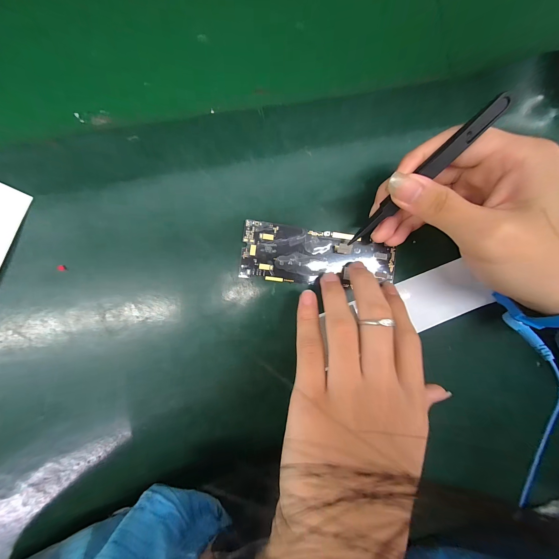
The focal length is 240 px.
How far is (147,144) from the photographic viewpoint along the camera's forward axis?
0.595 feet

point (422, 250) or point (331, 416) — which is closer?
point (331, 416)

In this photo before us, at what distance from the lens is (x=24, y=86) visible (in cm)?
18.0

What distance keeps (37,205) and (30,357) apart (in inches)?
4.51

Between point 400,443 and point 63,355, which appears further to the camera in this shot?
point 63,355

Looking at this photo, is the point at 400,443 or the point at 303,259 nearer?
the point at 400,443

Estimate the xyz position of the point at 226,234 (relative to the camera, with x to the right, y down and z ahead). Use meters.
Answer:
(-0.042, -0.035, 0.192)

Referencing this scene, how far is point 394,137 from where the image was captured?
0.20 metres

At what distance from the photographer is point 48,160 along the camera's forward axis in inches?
6.95

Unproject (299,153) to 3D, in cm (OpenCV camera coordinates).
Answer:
(1.5, -10.0, 19.1)

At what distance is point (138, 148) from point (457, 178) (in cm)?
22.9

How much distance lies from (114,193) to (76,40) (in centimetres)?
13.0

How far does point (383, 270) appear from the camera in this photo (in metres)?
0.20

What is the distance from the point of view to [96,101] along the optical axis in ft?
0.61

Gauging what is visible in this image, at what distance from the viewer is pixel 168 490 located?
5.94 inches

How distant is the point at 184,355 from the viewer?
19.4 cm

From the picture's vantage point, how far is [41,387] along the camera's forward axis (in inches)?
7.29

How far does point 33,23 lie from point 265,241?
242mm

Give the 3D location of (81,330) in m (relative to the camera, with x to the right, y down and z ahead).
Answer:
(-0.152, 0.039, 0.185)

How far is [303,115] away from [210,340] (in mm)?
193

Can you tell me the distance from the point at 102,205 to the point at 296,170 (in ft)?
0.49
